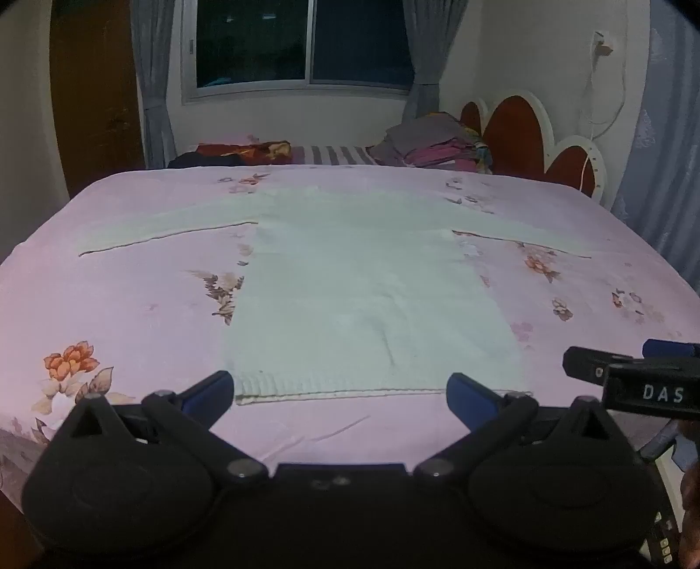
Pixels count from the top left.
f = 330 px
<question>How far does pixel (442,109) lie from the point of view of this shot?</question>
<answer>Somewhere near 2022 millimeters.</answer>
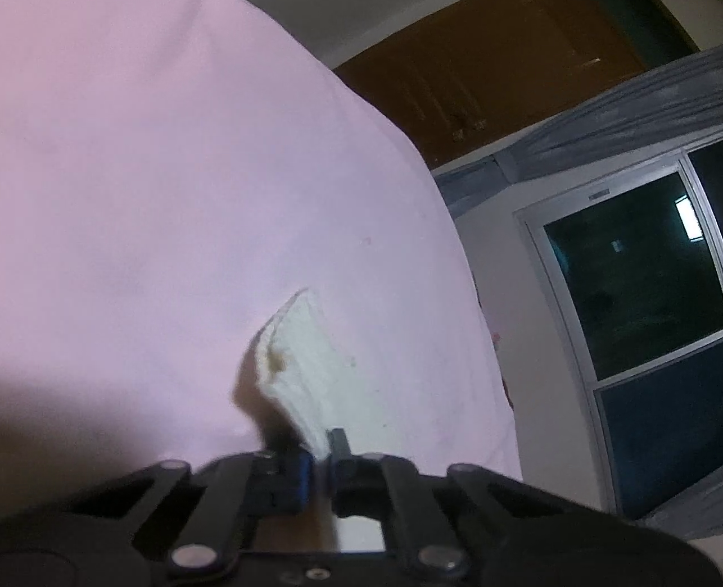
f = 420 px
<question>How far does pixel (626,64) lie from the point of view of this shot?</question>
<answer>Somewhere near 1444 millimeters.</answer>
